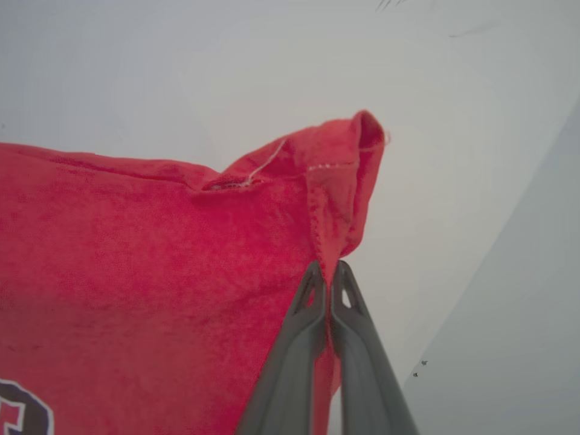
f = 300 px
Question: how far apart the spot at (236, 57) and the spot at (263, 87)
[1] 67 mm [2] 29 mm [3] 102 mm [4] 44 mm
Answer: 4

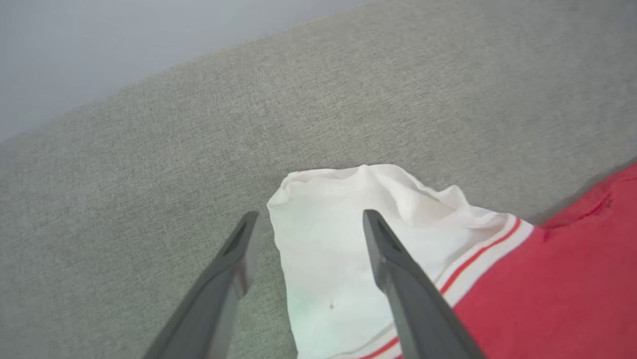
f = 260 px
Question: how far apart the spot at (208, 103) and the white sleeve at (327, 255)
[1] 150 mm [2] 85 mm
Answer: 1

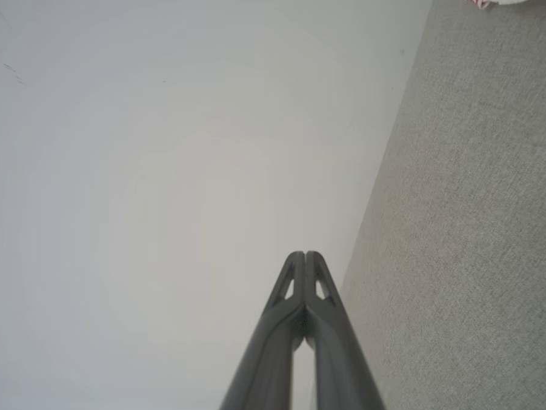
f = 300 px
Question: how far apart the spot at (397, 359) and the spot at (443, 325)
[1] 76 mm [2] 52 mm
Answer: 1

